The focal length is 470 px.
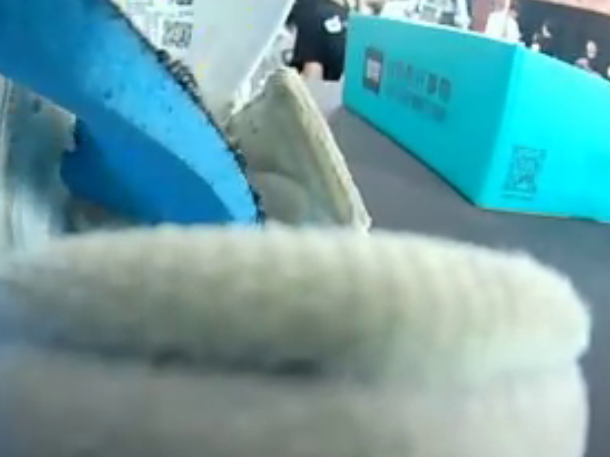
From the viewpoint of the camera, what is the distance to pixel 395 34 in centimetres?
50.5

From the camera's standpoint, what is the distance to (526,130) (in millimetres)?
354

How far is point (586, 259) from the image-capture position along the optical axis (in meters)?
0.34

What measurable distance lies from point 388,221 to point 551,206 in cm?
18.9

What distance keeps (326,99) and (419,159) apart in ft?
0.92

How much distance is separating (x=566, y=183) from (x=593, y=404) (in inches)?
10.23

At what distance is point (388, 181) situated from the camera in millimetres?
402

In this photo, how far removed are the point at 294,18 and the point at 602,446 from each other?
1.96 meters

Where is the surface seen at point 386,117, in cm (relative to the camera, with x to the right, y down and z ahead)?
(9.8, -13.3, 54.1)

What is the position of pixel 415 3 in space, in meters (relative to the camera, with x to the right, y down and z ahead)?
(1.191, -2.291, 4.294)

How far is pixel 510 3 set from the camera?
4.61m

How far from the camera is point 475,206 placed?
0.38 metres

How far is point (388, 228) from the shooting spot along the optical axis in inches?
12.44

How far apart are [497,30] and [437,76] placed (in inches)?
186.42

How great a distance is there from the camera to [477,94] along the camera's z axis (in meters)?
0.37

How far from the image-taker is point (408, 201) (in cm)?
36.6

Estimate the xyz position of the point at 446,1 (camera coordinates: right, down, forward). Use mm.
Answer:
(1412, -2180, 3963)
